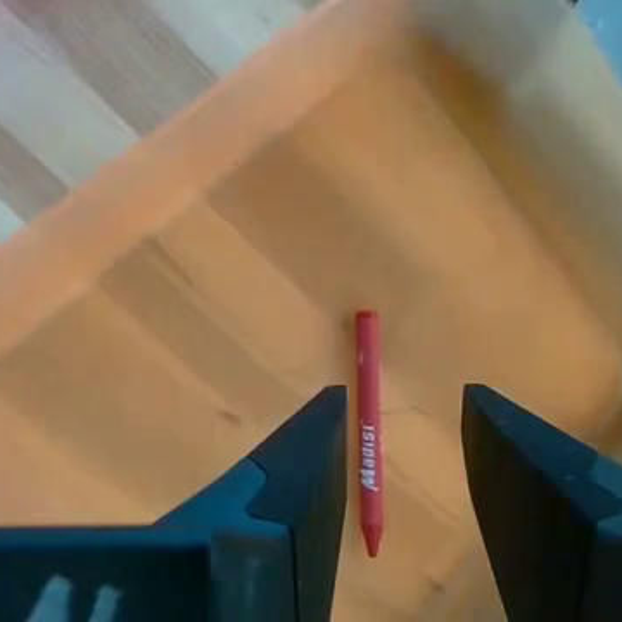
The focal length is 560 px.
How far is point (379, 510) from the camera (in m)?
0.200
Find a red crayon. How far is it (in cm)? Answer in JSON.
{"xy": [367, 317], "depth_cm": 19.9}
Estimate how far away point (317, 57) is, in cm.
19.5
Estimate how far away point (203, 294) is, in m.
0.186
